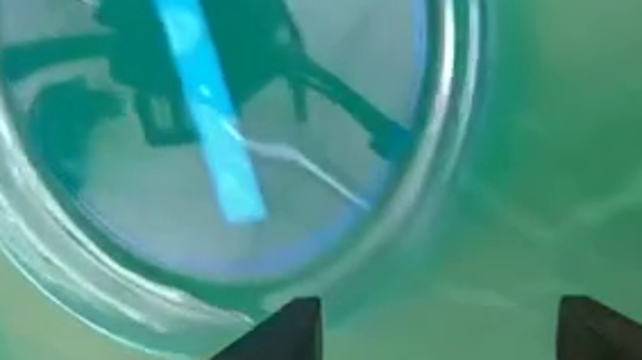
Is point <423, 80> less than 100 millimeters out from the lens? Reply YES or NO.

NO.

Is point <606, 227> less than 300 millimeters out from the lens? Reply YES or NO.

YES.

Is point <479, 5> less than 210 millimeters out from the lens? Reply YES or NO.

YES.

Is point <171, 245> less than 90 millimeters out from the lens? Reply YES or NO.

NO.

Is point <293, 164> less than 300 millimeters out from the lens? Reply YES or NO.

YES.

